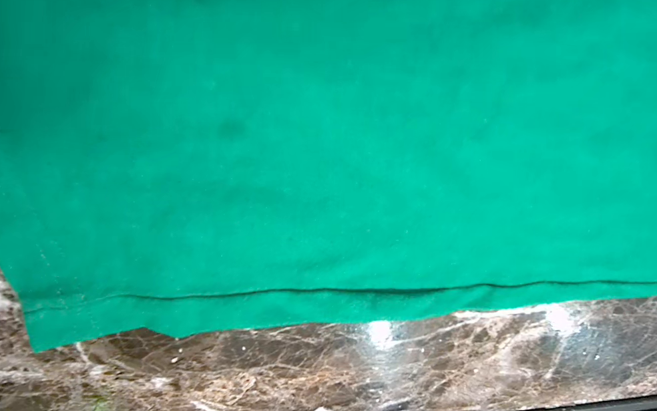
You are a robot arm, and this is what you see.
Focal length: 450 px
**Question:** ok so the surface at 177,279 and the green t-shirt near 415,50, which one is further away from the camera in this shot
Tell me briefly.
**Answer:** Probably the surface at 177,279.

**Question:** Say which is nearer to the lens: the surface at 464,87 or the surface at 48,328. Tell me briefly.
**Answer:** Should be the surface at 464,87.

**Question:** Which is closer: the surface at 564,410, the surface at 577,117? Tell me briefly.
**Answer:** The surface at 577,117 is closer.

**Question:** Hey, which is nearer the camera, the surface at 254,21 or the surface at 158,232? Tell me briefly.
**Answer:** The surface at 254,21, I think.

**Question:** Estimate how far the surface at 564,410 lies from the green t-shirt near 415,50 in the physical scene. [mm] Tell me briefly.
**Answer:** I'd say 242 mm.

